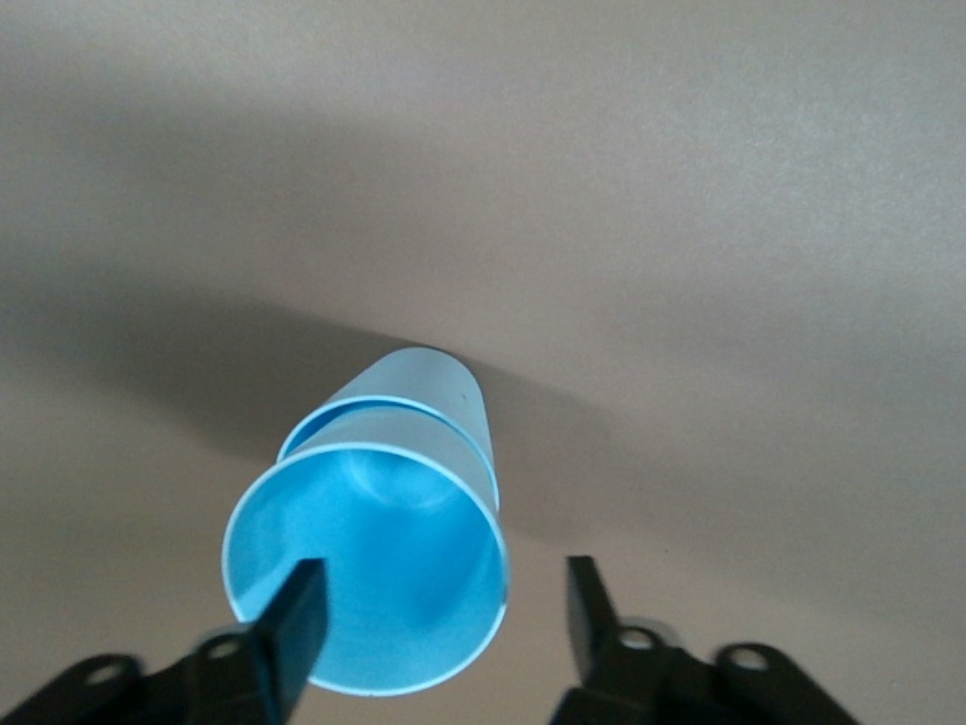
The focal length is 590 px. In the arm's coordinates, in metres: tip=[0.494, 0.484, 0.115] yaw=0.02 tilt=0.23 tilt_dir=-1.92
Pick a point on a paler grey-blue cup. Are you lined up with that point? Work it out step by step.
Paler grey-blue cup: at (381, 484)
Where the gripper would land: (480, 415)
Error right in the image ≈ -0.041 m
Error up in the image ≈ -0.021 m
Image right, in the arm's axes = (cos(yaw), sin(yaw)) = (cos(0.02), sin(0.02)) = (1.000, 0.020)
Image up, in the arm's axes = (-sin(yaw), cos(yaw)) = (-0.020, 1.000)
Move = error right · image right + error up · image up = -0.041 · (1.000, 0.020) + (-0.021) · (-0.020, 1.000) = (-0.041, -0.022) m
Target = tip + move = (0.494, 0.484) + (-0.041, -0.022) = (0.453, 0.462) m
Distance to move = √((-0.041)² + (-0.022)²) = 0.047 m
Lined up (within 0.02 m)? 0.047 ≥ 0.02, so no
